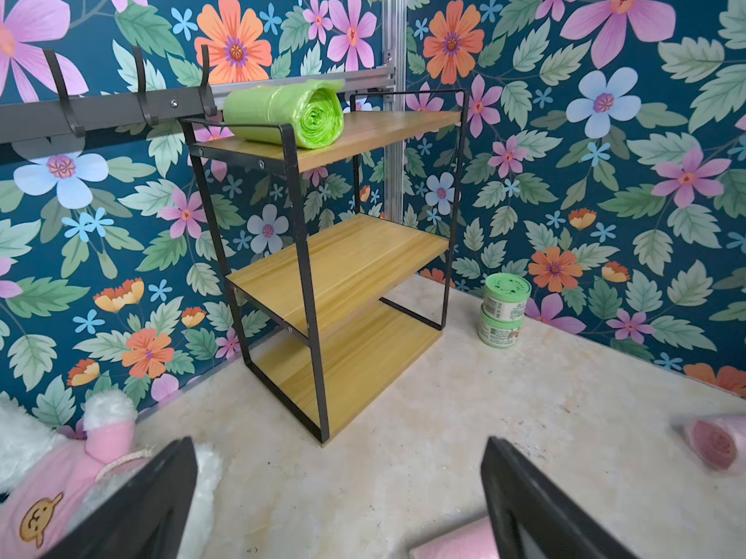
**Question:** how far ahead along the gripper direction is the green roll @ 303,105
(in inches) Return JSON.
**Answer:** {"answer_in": 9.3}

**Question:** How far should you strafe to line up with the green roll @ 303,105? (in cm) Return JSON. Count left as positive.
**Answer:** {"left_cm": 3.4}

